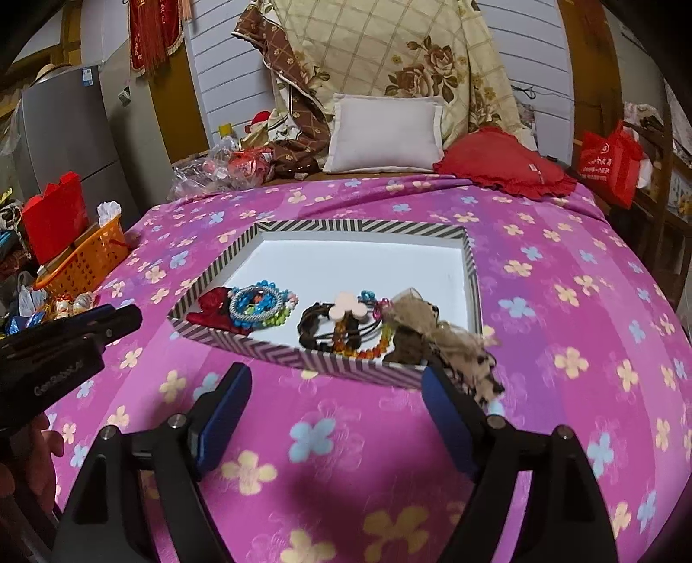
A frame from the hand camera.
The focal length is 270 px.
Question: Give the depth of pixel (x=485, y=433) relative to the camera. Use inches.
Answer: 2.6 in

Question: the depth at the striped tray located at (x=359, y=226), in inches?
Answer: 14.4 in

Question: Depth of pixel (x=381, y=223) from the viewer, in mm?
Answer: 354 mm

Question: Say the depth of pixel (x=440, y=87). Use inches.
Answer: 27.2 in

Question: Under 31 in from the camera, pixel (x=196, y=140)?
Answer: No

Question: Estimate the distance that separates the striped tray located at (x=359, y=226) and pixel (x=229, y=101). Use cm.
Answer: 114.8 cm

